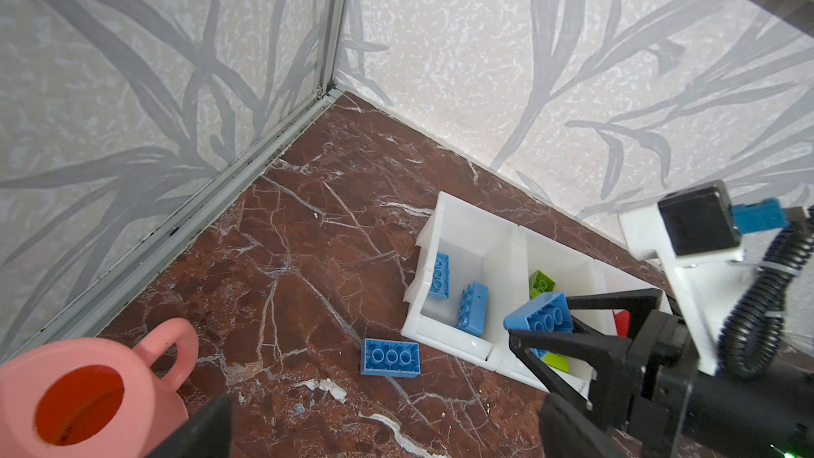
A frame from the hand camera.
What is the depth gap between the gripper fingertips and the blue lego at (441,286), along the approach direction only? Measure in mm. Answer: 293 millimeters along the approach axis.
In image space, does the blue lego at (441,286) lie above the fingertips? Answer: Yes.
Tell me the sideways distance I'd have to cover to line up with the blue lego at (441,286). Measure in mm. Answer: Looks like 81 millimeters to the right.
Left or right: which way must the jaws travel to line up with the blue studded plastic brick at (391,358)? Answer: Easy: right.
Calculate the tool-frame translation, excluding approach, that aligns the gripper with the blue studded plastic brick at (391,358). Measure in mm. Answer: You'd move 11 millimeters to the right and 188 millimeters down.
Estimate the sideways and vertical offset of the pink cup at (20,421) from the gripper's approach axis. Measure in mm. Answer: To line the gripper up with the pink cup at (20,421) in its own frame, it should move 194 millimeters to the left and 71 millimeters down.
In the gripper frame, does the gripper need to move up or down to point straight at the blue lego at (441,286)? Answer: In the gripper's own frame, pointing straight at the blue lego at (441,286) requires the gripper to move down.
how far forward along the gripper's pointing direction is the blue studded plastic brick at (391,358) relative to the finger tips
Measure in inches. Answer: Approx. 8 inches.
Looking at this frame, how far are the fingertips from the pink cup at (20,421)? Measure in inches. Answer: About 8 inches from the pink cup at (20,421).
